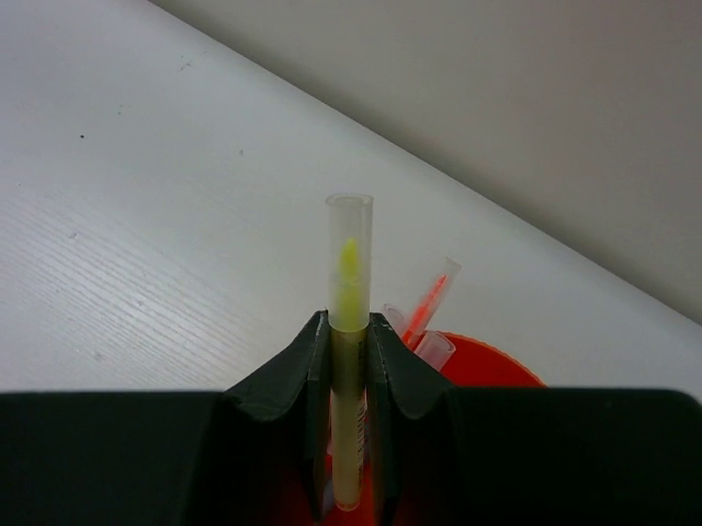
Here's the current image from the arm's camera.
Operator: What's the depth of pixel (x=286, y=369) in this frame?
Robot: 0.092 m.
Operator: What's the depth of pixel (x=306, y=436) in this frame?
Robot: 0.073 m.
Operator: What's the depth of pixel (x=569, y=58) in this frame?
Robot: 0.266 m.
